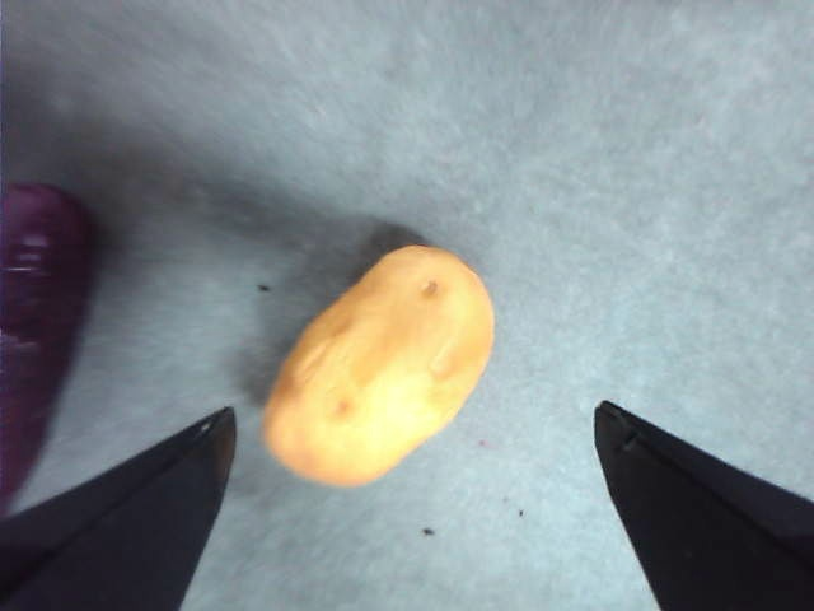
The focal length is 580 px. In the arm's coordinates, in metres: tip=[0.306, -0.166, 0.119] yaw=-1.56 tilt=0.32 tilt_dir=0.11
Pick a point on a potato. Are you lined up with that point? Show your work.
Potato: pixel (382, 362)
Going straight down, the gripper lands at: (422, 381)
Gap right in the picture ~ -0.013 m
Gap up in the picture ~ 0.006 m
Picture right, in the arm's axes = (cos(yaw), sin(yaw)) = (cos(-1.56), sin(-1.56)) = (0.011, -1.000)
Picture up, in the arm's axes = (-sin(yaw), cos(yaw)) = (1.000, 0.011)
Move = gap right * picture right + gap up * picture up = -0.013 * (0.011, -1.000) + 0.006 * (1.000, 0.011) = (0.006, 0.013) m
Goal = tip + move = (0.306, -0.166) + (0.006, 0.013) = (0.312, -0.153) m
Distance to move = sqrt(0.006**2 + 0.013**2) = 0.014 m
Lined up (within 0.02 m)? 0.014 < 0.02, so yes
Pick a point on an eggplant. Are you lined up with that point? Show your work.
Eggplant: pixel (32, 306)
Going straight down, the gripper lands at: (422, 381)
Gap right in the picture ~ -0.138 m
Gap up in the picture ~ 0.024 m
Picture right, in the arm's axes = (cos(yaw), sin(yaw)) = (cos(-1.56), sin(-1.56)) = (0.011, -1.000)
Picture up, in the arm's axes = (-sin(yaw), cos(yaw)) = (1.000, 0.011)
Move = gap right * picture right + gap up * picture up = -0.138 * (0.011, -1.000) + 0.024 * (1.000, 0.011) = (0.022, 0.138) m
Goal = tip + move = (0.306, -0.166) + (0.022, 0.138) = (0.328, -0.028) m
Distance to move = sqrt(0.022**2 + 0.138**2) = 0.140 m
Lined up (within 0.02 m)? 0.140 >= 0.02, so no
